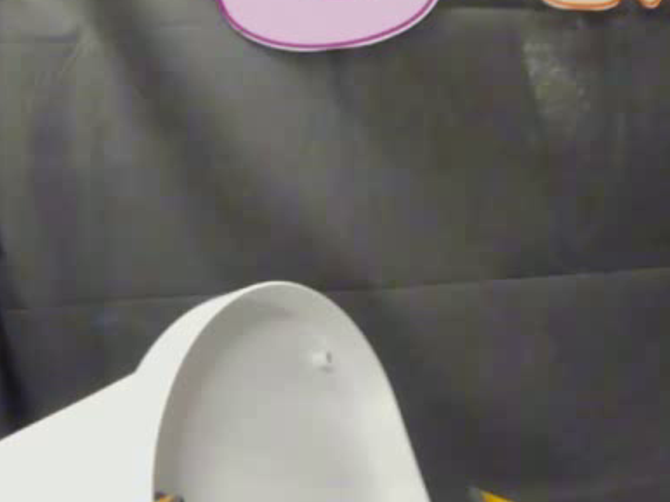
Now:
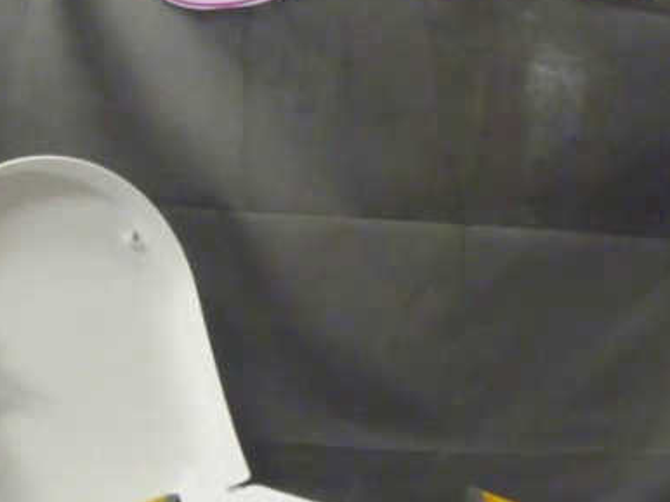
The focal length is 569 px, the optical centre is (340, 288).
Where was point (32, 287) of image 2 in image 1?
[246, 443]
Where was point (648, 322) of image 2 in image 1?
out of view
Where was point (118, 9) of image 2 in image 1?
[190, 54]
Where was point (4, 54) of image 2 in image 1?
[50, 116]
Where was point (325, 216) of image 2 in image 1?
[478, 279]
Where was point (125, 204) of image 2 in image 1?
[316, 320]
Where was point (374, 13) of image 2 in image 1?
[502, 51]
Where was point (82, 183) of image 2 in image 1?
[277, 300]
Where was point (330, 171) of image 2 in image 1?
[478, 230]
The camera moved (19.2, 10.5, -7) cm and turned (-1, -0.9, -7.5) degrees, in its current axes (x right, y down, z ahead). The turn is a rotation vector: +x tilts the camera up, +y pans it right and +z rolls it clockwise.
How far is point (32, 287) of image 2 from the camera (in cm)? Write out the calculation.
Same point in image 1: (246, 443)
Lens distortion: too large to triangulate
Estimated depth ~ 43.8 cm
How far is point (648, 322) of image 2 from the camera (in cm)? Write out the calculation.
Same point in image 1: out of view, so can't triangulate
Estimated depth ~ 73.3 cm
